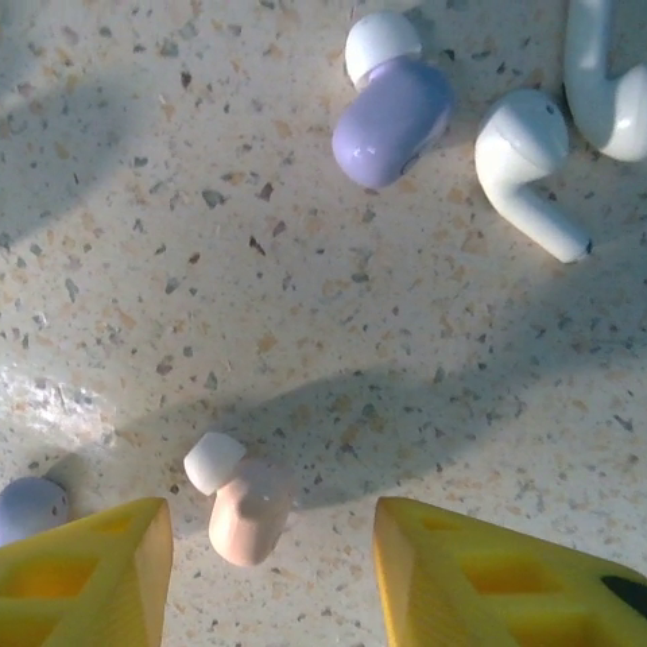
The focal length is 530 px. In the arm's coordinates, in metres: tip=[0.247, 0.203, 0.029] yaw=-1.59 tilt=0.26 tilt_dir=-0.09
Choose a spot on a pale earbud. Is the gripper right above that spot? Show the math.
Pale earbud: at (627, 115)
Where the gripper would land: (272, 516)
Gap right in the picture: about 0.059 m
Gap up in the picture: about 0.069 m
Picture right, in the arm's axes = (cos(yaw), sin(yaw)) = (cos(-1.59), sin(-1.59)) = (-0.019, -1.000)
Picture up, in the arm's axes = (-sin(yaw), cos(yaw)) = (1.000, -0.019)
Move = gap right * picture right + gap up * picture up = 0.059 * (-0.019, -1.000) + 0.069 * (1.000, -0.019) = (0.068, -0.060) m
Goal = tip + move = (0.247, 0.203) + (0.068, -0.060) = (0.315, 0.143) m
Length of the move = sqrt(0.068^2 + (-0.060)^2) = 0.091 m
Lined up (within 0.02 m)? 0.091 >= 0.02, so no
